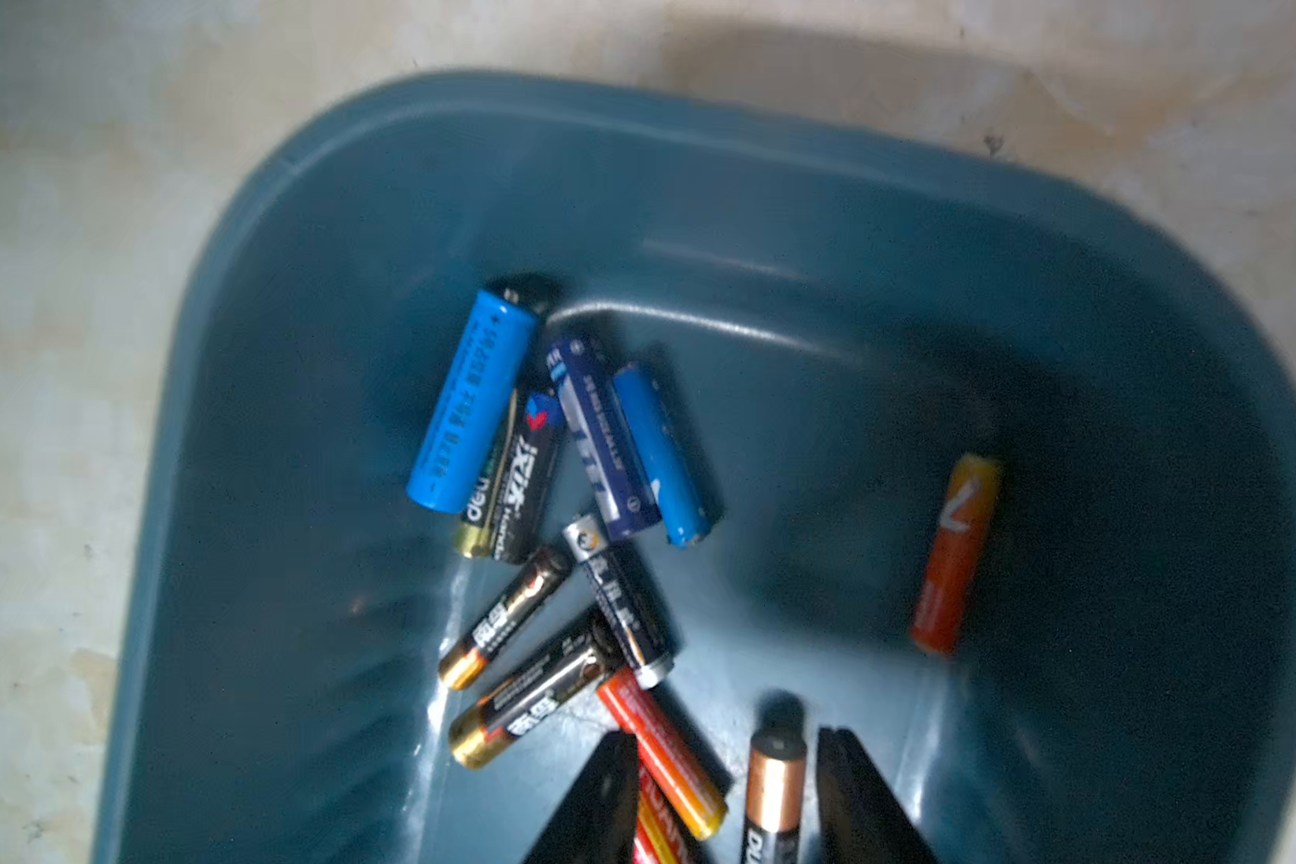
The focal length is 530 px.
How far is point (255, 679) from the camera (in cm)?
9.8
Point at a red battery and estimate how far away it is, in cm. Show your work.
Location: (637, 714)
Edges: (610, 678), (717, 829)
Size in the image = sqrt((717 - 610)**2 + (829 - 678)**2) = 185 px
True size ~ 4.5 cm
Distance = focal length * true size / size in the image = 530 * 4.5 / 185 = 12.9 cm
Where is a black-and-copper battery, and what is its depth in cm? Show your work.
Location: (548, 566)
Edges: (446, 684), (562, 552)
Size in the image = sqrt((562 - 446)**2 + (684 - 552)**2) = 176 px
True size ~ 4.8 cm
Distance = focal length * true size / size in the image = 530 * 4.8 / 176 = 14.5 cm
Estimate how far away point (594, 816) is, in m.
0.071
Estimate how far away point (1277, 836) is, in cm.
6.5
